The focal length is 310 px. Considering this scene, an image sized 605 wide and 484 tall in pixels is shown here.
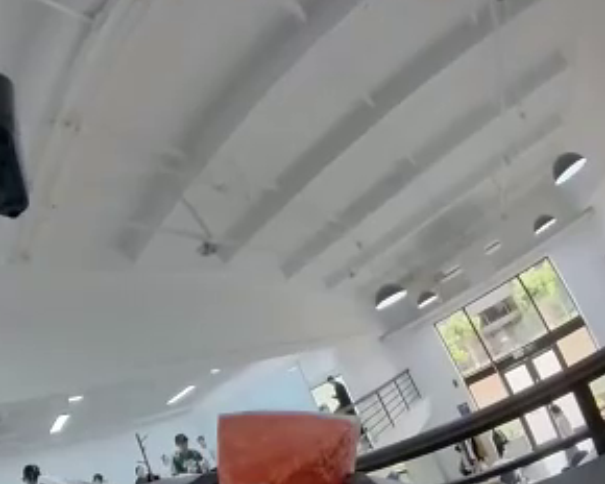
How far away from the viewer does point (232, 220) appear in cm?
310.5

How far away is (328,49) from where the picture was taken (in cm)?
217.1

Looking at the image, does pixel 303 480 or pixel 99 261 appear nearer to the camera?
pixel 303 480

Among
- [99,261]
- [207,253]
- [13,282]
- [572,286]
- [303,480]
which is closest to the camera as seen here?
[303,480]

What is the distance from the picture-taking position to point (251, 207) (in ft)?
10.16

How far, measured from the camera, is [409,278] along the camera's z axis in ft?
17.80

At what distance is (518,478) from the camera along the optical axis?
3094 millimetres

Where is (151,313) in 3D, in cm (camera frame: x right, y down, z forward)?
(-137.3, 60.3, 261.6)

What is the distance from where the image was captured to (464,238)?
16.379 ft

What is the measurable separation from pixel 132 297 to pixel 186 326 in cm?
58.7

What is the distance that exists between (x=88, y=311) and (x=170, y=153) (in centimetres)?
140.4

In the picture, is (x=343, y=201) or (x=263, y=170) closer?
(x=263, y=170)

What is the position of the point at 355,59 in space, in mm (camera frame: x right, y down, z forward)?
(394, -1364, 2315)

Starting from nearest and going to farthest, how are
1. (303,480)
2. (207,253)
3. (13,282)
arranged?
(303,480)
(13,282)
(207,253)

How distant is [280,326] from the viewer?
3.81m

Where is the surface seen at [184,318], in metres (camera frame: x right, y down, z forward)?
(-1.145, 0.702, 2.857)

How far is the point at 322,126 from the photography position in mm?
2696

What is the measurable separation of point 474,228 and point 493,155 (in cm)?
156.9

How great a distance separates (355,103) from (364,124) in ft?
0.63

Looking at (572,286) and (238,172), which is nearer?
(238,172)

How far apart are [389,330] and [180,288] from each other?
405.1 cm

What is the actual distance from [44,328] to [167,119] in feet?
5.71

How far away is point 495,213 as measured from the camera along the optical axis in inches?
186.07
